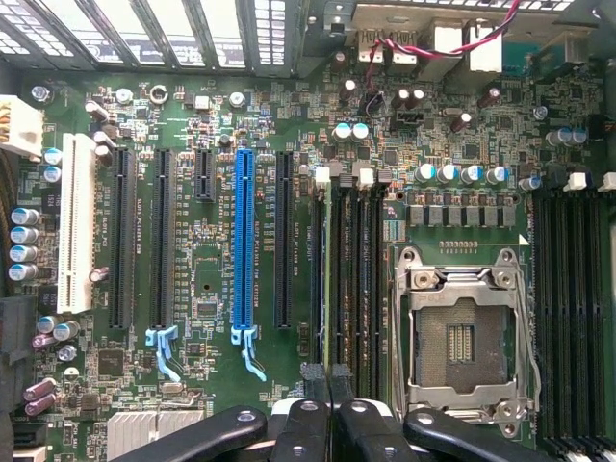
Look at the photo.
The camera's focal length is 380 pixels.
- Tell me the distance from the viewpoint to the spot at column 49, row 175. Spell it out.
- Nineteen centimetres
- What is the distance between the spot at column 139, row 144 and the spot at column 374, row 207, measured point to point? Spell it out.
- Thirteen centimetres
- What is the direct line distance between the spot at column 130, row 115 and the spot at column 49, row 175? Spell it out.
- Five centimetres
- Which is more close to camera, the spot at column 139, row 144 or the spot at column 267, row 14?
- The spot at column 267, row 14
